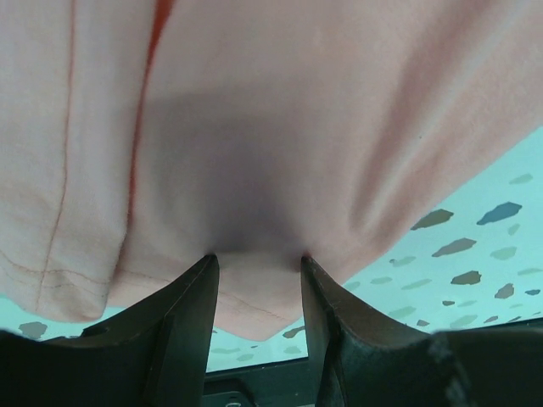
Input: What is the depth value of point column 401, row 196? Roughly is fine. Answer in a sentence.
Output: The estimated depth of point column 401, row 196 from the camera is 5 inches.
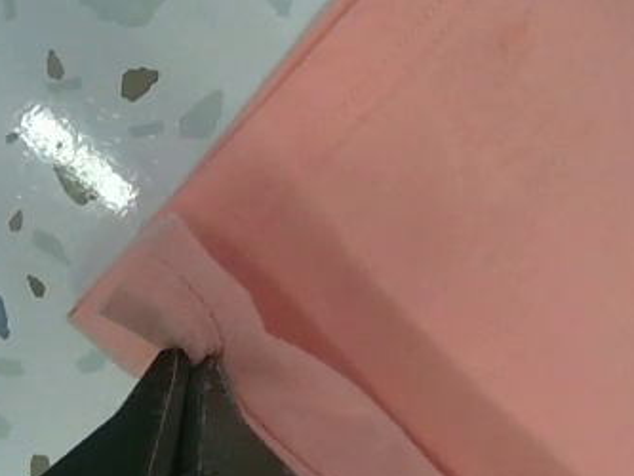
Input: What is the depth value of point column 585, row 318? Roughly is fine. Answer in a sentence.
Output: The estimated depth of point column 585, row 318 from the camera is 9 inches.
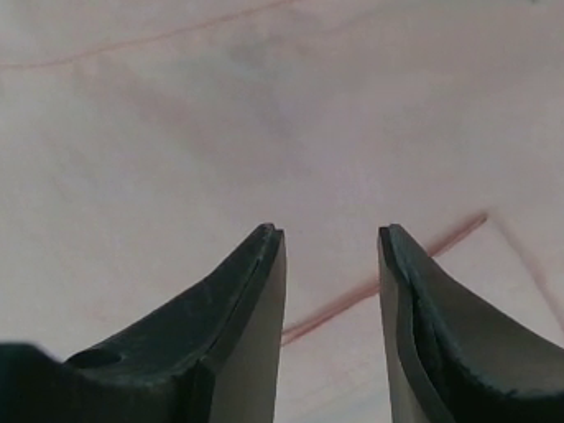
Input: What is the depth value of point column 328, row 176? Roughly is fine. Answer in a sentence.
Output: The estimated depth of point column 328, row 176 from the camera is 8 inches.
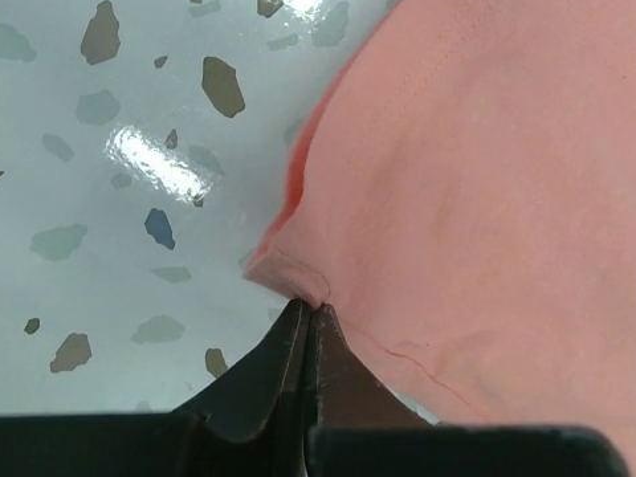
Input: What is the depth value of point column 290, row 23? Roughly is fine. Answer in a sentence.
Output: The estimated depth of point column 290, row 23 from the camera is 7 inches.
